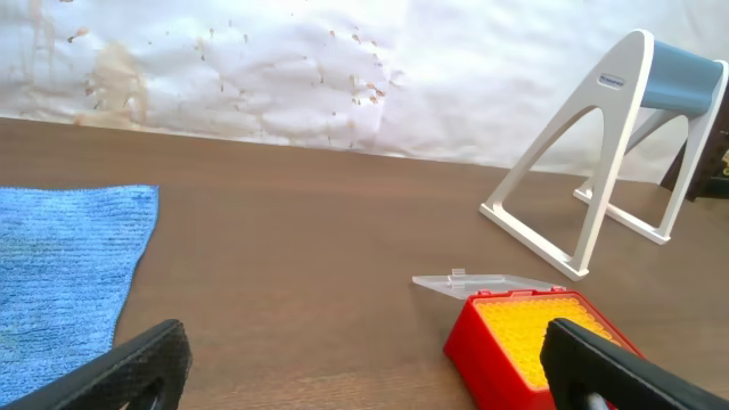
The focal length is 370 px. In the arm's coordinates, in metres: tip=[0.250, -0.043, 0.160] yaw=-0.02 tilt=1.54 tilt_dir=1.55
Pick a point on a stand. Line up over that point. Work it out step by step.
Stand: at (615, 148)
Going straight down, the gripper lands: below the picture
Offset right in the picture ~ 0.268 m
Offset up in the picture ~ 0.334 m
Picture right, in the arm's axes = (cos(yaw), sin(yaw)) = (cos(-0.02), sin(-0.02)) = (1.000, -0.020)
Picture up, in the arm's axes = (-sin(yaw), cos(yaw)) = (0.020, 1.000)
Move = offset right * picture right + offset up * picture up = 0.268 * (1.000, -0.020) + 0.334 * (0.020, 1.000) = (0.275, 0.329) m
Target = tip + move = (0.250, -0.043) + (0.275, 0.329) = (0.525, 0.286) m
Length of the move = sqrt(0.275**2 + 0.329**2) = 0.429 m
Lined up before moving (within 0.02 m)? 0.429 >= 0.02, so no
